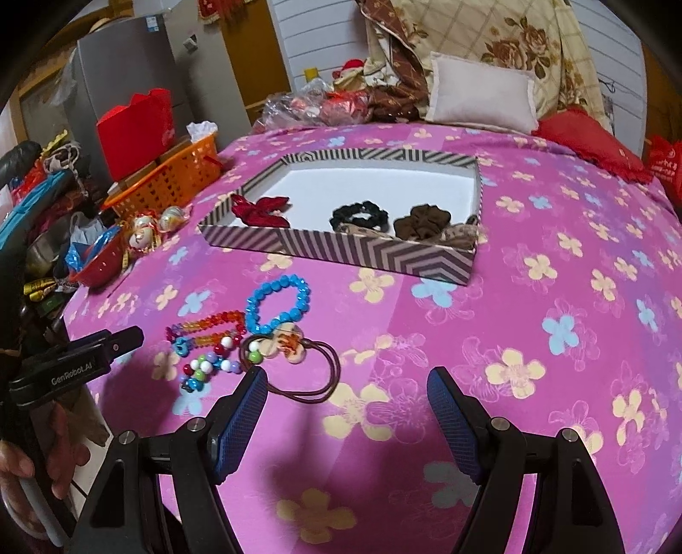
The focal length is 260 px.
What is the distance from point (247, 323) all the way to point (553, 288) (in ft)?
0.896

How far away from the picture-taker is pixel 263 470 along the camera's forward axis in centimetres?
13.7

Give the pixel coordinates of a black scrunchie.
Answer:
(358, 215)

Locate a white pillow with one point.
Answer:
(481,93)

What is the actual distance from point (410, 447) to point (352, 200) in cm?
28.8

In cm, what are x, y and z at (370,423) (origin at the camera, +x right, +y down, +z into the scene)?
(1.7, 7.4, 14.8)

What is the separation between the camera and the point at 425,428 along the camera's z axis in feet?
0.457

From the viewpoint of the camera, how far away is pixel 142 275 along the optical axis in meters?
0.331

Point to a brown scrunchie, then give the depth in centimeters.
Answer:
(421,222), 21.0 centimeters

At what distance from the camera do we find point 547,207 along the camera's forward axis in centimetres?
25.8

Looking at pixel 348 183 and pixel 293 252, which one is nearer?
pixel 293 252

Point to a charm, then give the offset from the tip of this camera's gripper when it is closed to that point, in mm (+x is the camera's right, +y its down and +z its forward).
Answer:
(315, 379), offset (-20, 16, 46)

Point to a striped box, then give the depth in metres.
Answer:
(341, 249), 0.230 metres

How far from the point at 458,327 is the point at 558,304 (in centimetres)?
10.2

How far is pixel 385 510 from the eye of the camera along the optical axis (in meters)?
0.111

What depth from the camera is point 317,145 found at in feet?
1.804

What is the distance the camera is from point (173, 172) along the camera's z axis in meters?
0.434

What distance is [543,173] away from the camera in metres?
0.326

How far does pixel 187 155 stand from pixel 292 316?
52.2cm

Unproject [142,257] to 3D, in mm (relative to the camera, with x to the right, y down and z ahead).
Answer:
(-372, -84, 377)

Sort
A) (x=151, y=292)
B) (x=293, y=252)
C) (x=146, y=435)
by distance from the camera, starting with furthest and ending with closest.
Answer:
(x=151, y=292) > (x=293, y=252) > (x=146, y=435)

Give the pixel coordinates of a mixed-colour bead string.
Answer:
[209,366]

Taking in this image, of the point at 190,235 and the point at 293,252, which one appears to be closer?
the point at 293,252
